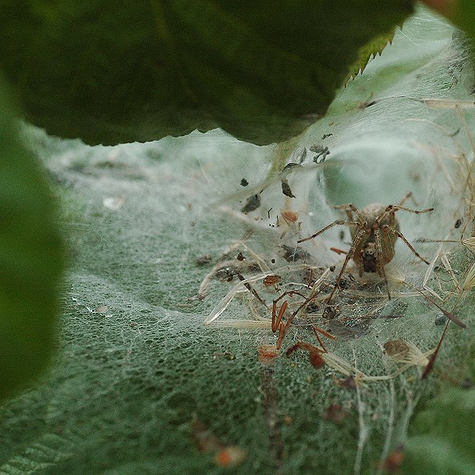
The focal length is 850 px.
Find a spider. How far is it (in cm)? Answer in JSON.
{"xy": [371, 236], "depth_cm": 15.4}
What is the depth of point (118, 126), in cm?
10.1
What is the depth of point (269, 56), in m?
0.09
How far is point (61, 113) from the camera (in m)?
0.10
